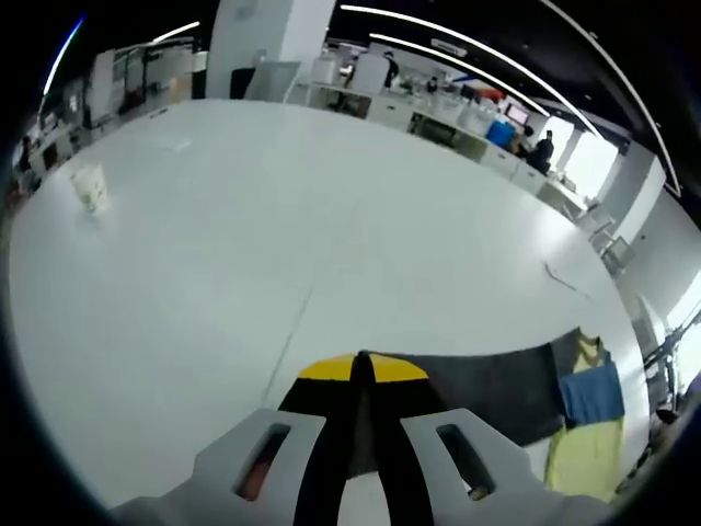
Is it more than 50 cm from the camera to the white table near x=274, y=240?

No.

Is the point at x=300, y=329 nearer the camera than the point at x=210, y=186, or is it the reverse?

The point at x=300, y=329 sits closer.

From this vantage point, how far off is the point at x=422, y=236?

The point at x=422, y=236 sits about 34.1 cm away.

Camera-to-point at x=210, y=259 range?

About 21.8 cm from the camera.

The point at x=535, y=219: more than 100 cm from the lens or not?

No.

